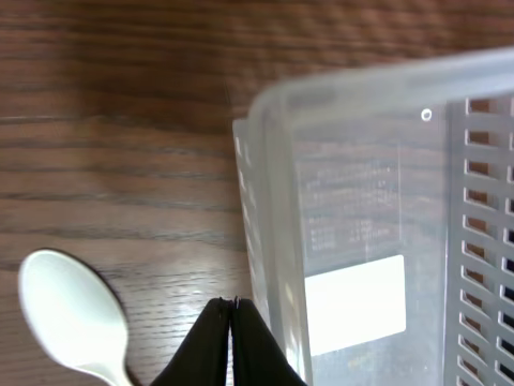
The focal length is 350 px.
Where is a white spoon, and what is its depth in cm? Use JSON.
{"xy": [70, 305], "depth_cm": 15.4}
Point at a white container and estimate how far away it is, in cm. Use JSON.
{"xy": [403, 157], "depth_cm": 16.3}
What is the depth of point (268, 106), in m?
0.148
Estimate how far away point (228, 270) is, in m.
0.164
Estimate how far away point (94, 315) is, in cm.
15.7
